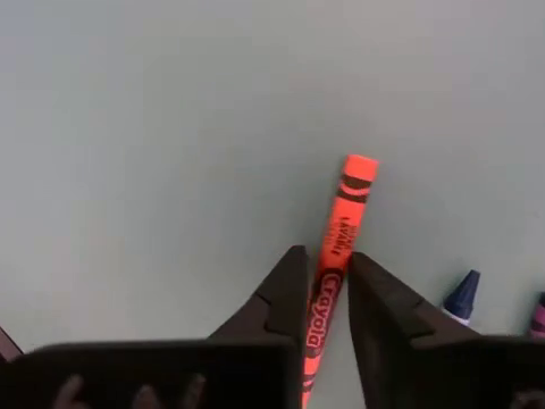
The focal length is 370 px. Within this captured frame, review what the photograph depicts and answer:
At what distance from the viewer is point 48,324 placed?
0.120 meters

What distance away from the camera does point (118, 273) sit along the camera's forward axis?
11.5 centimetres

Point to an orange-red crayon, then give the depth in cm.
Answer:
(340, 240), 10.6 cm

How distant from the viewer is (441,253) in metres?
0.106

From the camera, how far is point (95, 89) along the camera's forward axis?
4.05 inches

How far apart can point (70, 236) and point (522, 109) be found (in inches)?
5.29

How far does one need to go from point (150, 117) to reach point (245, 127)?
1.05 inches

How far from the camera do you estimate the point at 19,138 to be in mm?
108

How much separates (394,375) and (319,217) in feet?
0.158

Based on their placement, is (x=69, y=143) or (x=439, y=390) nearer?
(x=439, y=390)

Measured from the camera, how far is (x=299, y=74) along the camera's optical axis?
0.320 ft

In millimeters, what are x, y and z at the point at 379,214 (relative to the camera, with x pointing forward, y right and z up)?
(105, 31, -3)

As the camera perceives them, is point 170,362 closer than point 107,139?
Yes

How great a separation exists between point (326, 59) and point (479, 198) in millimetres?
58

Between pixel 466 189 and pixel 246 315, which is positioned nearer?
pixel 246 315

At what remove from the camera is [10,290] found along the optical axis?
0.118 m

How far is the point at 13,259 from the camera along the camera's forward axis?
11.6cm

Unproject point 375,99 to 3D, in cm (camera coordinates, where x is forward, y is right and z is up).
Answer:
(9.7, 2.8, 2.8)
